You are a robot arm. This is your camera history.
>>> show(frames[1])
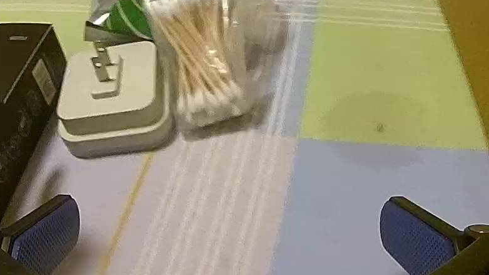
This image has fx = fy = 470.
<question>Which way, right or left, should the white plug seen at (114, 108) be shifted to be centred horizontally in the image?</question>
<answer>right</answer>
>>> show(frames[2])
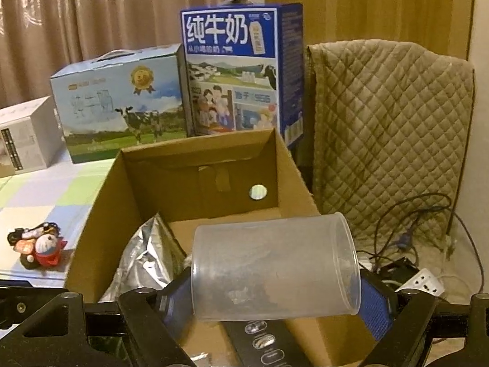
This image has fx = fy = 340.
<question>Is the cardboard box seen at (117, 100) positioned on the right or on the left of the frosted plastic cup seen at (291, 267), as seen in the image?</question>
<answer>left</answer>
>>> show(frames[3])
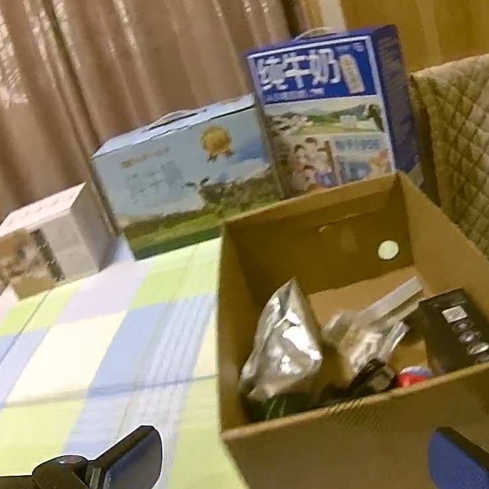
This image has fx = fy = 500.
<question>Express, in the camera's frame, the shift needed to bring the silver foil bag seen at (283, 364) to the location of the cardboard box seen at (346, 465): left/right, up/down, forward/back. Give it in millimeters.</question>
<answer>right 42, down 51 and back 137</answer>
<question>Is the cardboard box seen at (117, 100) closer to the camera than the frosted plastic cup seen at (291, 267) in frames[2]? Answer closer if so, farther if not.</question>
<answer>farther</answer>
